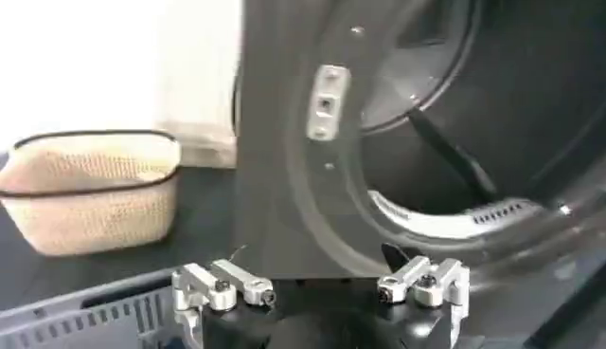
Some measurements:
The image puts pixel (x=222, y=134) at a depth of 118.2 cm.
The image puts the latch plate located at (x=328, y=101) at a depth of 31.9 cm.
The image puts pixel (x=225, y=227) at a depth of 95.5 cm.
The image puts pixel (x=35, y=325) at a depth of 42.7 cm.
The image puts pixel (x=209, y=195) at a depth of 107.8 cm.
The image puts pixel (x=360, y=269) at a depth of 43.7 cm.
In camera coordinates, pixel (x=131, y=86) has a depth of 103.3 cm.
